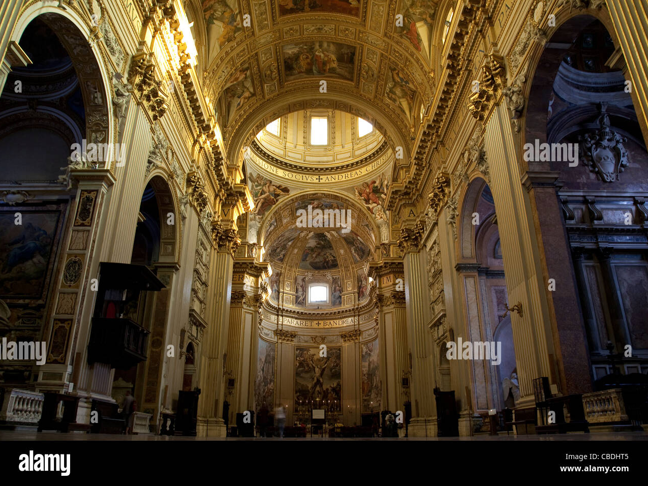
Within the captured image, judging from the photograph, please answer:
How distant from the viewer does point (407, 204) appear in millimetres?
18487

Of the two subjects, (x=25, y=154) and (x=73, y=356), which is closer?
(x=73, y=356)

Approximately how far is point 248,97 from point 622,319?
1583 centimetres

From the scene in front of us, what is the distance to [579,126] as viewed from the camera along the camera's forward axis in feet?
34.2

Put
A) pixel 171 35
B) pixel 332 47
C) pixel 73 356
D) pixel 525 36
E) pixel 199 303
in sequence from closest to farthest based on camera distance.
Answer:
1. pixel 73 356
2. pixel 525 36
3. pixel 171 35
4. pixel 199 303
5. pixel 332 47

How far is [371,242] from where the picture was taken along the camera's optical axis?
30408 millimetres

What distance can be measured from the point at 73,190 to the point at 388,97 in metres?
14.1

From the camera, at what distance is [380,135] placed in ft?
88.3

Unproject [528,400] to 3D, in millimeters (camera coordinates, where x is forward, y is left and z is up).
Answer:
(7826, -3693, -2853)

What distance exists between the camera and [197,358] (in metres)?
15.1

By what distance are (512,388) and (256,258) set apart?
17.9 m

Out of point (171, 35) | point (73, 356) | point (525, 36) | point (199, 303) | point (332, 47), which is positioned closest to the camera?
point (73, 356)

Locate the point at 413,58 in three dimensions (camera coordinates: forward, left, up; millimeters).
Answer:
(16080, -3322, 6843)

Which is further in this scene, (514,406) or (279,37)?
(279,37)

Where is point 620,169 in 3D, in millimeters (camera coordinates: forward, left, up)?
(10419, -7128, 1779)

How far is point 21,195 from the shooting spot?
9.11m

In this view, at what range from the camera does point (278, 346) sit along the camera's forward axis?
32.9 m

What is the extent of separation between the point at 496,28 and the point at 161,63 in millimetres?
8174

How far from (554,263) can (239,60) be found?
1377 cm

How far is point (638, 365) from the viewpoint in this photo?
8941 mm

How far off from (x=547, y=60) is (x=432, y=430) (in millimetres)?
11639

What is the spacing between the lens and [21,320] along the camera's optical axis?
8.36m

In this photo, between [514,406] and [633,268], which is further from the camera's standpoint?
[514,406]
